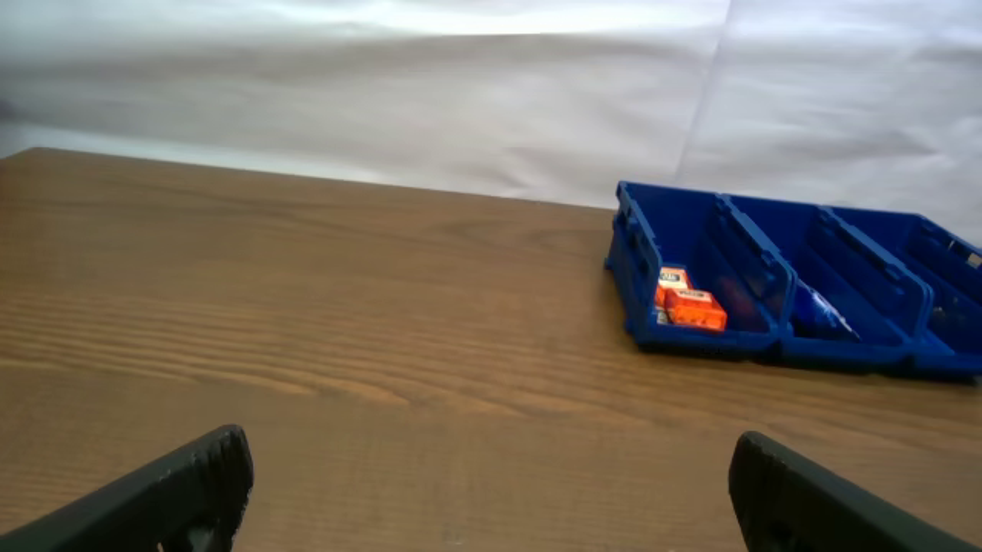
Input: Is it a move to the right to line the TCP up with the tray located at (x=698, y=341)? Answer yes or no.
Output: Yes.
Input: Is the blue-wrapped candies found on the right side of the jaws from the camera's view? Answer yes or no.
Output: Yes.
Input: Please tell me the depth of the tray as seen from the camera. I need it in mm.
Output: 368 millimeters.
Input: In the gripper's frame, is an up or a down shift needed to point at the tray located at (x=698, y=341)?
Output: Down.
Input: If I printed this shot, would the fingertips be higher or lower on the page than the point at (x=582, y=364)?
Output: Lower.
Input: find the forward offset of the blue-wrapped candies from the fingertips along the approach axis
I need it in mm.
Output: 293 millimeters.
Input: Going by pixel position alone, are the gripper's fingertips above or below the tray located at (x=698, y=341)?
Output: Below.
